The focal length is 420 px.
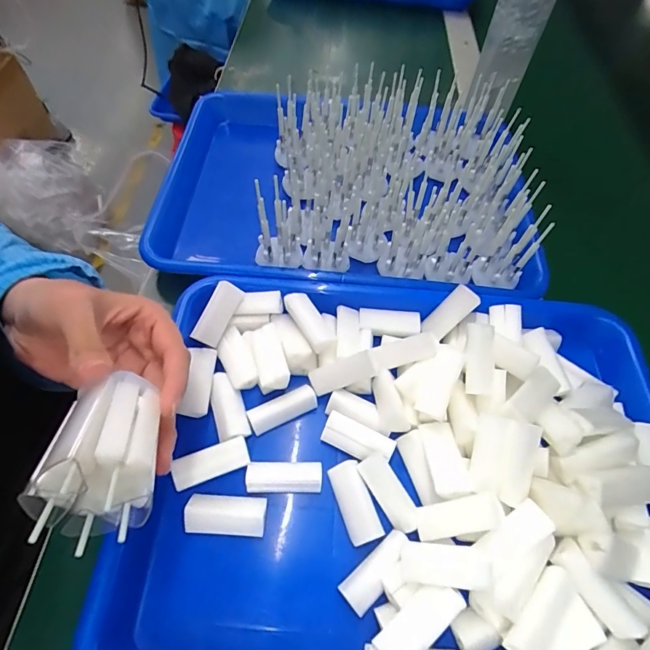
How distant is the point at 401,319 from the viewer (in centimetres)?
31.1

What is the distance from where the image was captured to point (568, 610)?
211 millimetres

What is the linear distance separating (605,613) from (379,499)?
0.122 metres

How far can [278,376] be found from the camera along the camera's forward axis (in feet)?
0.877

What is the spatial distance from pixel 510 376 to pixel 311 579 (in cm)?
17.6

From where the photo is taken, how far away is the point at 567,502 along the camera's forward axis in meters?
0.212

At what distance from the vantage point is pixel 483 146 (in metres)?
0.389

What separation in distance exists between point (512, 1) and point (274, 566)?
505 mm

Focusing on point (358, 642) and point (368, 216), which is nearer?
point (358, 642)

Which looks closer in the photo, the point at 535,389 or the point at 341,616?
the point at 341,616

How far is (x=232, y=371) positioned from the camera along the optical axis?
0.934ft

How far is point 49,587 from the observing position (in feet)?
0.779

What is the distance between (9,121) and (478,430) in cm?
166.8

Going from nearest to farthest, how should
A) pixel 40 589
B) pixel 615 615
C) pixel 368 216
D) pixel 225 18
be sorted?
pixel 615 615
pixel 40 589
pixel 368 216
pixel 225 18

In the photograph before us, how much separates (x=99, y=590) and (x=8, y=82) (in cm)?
165.1

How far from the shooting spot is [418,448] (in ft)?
0.859

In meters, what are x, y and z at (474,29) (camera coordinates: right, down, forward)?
(0.213, -0.422, 0.592)

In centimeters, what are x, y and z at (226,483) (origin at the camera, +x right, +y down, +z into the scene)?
(-6.0, 9.6, 25.3)

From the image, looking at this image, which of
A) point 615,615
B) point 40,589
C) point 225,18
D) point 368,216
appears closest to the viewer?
point 615,615

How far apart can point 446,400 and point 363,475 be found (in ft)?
0.232

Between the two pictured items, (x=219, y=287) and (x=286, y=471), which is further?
(x=219, y=287)

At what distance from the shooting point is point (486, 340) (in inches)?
10.69

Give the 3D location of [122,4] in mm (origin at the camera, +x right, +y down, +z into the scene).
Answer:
(-1029, -1627, 2110)
